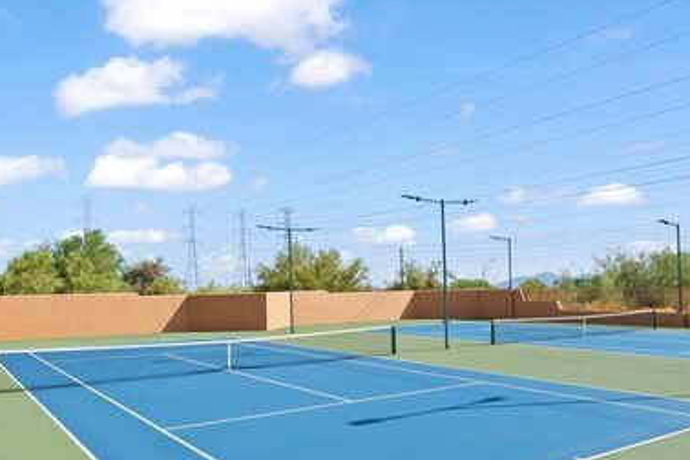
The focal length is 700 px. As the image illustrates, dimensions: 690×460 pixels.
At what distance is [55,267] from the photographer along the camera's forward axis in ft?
191

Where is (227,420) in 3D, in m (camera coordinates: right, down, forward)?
(-2.24, 3.63, 13.10)

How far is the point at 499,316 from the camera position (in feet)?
150

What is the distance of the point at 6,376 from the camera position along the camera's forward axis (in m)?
20.7

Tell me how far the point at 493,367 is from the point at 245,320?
22010mm

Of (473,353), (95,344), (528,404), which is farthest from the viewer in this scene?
(95,344)

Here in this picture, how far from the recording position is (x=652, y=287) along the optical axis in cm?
4406

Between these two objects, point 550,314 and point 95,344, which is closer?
point 95,344

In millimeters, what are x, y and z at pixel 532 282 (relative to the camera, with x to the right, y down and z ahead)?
(14146, 4016, 53074)

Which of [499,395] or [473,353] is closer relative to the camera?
[499,395]

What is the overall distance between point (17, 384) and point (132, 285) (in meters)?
50.8

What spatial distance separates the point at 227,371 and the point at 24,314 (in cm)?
2019

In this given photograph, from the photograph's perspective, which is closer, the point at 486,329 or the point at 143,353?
the point at 143,353

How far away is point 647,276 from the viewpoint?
146ft

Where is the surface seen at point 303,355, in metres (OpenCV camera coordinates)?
(-1.49, 4.57, 25.25)

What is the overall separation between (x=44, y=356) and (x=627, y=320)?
29.9 m

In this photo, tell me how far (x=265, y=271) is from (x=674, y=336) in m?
39.2

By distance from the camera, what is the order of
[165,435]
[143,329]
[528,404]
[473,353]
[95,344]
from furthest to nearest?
[143,329]
[95,344]
[473,353]
[528,404]
[165,435]

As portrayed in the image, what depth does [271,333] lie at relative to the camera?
37115 millimetres

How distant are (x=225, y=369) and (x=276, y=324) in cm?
1922

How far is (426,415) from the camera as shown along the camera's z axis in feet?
43.7

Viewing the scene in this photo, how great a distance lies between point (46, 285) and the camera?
53265 mm

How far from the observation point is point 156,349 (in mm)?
29351
